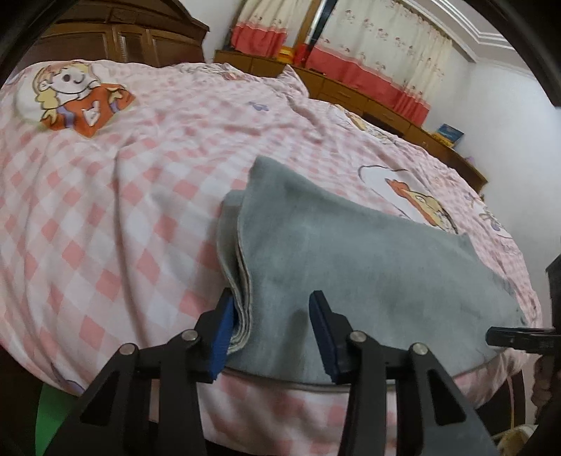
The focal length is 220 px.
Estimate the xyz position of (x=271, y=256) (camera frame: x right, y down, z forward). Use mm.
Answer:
(-1, 11, 141)

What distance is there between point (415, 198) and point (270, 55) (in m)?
2.22

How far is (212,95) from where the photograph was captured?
37.0 cm

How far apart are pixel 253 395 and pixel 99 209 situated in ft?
0.54

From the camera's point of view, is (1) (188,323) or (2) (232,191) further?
(2) (232,191)

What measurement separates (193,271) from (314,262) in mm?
82

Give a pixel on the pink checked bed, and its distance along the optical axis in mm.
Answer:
(122, 210), 123 mm

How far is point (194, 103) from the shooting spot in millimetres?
330

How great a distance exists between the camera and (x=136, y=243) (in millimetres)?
118

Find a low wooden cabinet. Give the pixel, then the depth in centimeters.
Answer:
(384, 113), 183.0 centimeters

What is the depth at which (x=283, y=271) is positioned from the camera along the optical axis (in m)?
0.14

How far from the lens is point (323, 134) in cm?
42.1

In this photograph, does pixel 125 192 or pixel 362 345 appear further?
pixel 125 192

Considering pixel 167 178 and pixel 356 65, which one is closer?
pixel 167 178

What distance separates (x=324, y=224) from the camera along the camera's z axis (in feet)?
0.55

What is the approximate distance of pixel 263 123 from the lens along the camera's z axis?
0.36m

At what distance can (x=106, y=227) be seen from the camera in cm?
11.7

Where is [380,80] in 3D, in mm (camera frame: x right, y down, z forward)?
(1292, -1908, 1795)

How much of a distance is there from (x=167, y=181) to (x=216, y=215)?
5.1 centimetres

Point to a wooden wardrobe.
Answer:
(122, 42)
